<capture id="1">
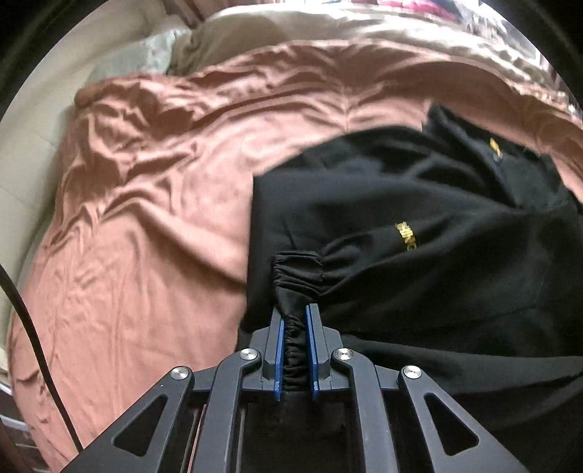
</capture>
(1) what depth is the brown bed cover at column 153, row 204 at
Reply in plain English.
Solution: Roughly 25.2cm from the viewpoint.
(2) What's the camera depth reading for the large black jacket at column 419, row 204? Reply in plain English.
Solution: Approximately 15.0cm.
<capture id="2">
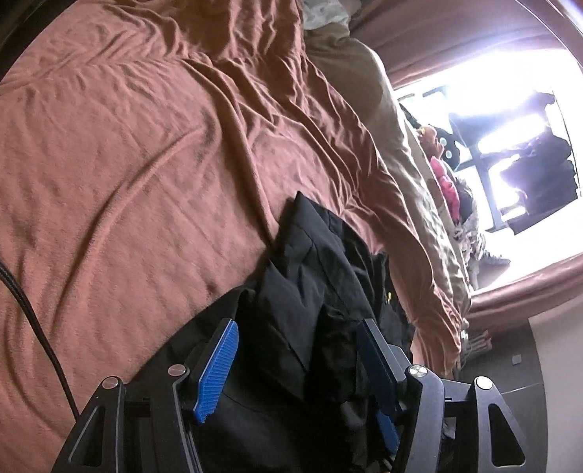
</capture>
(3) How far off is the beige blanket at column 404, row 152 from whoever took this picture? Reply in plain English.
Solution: Around 82.5cm.
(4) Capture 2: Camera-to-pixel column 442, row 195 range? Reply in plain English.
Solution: Close to 123.3cm.
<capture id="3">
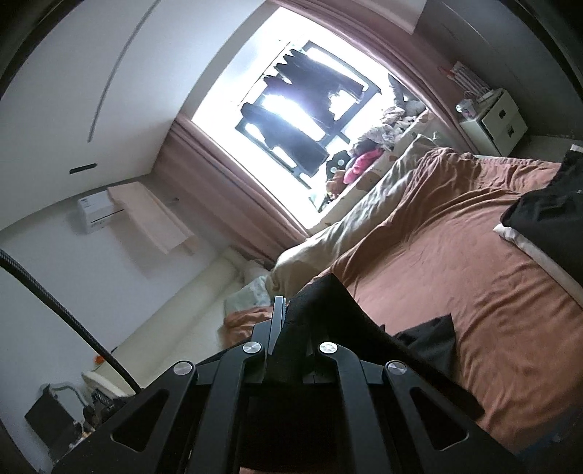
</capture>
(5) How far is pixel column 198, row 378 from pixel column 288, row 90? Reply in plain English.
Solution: Around 237.1cm, point to point.
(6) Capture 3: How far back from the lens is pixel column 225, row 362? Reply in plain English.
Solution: 7.9cm.
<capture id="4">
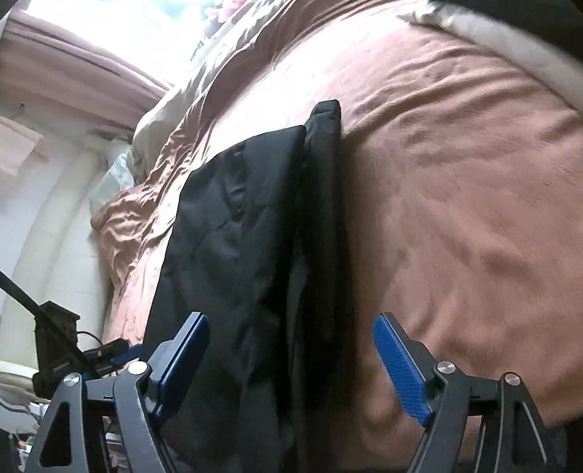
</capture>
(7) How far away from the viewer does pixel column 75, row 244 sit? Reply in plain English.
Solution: The camera is 108.3cm from pixel column 75, row 244.
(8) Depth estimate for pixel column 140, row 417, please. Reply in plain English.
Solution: Depth: 5.0cm.
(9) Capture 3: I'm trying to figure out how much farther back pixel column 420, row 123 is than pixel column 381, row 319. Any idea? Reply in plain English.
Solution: It's 67.0cm deeper.
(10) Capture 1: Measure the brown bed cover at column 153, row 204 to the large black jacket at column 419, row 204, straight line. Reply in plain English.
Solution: Straight line: 30.1cm.
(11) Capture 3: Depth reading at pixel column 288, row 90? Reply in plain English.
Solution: It's 183.2cm away.
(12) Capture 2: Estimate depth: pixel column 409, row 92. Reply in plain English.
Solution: Around 136.9cm.
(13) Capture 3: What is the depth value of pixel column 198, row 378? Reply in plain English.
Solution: 7.3cm from the camera.
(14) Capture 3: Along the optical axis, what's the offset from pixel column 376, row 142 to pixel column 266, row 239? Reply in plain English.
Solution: My estimate is 34.8cm.
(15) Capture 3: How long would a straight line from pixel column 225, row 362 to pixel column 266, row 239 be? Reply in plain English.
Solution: Approximately 189.3cm.
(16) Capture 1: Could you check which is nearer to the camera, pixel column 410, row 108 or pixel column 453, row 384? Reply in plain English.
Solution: Pixel column 453, row 384 is closest.
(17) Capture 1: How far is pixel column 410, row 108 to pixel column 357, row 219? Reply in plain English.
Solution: Approximately 26.8cm.
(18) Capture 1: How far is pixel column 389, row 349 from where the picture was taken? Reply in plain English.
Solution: I'd estimate 11.4cm.
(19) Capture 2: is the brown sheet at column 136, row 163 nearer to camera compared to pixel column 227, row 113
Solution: Yes.
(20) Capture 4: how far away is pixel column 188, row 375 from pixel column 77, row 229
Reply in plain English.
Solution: I'd say 156.0cm.
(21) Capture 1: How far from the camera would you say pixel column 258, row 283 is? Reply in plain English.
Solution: Roughly 14.9cm.
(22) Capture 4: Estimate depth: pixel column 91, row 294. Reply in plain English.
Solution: Maybe 101.6cm.
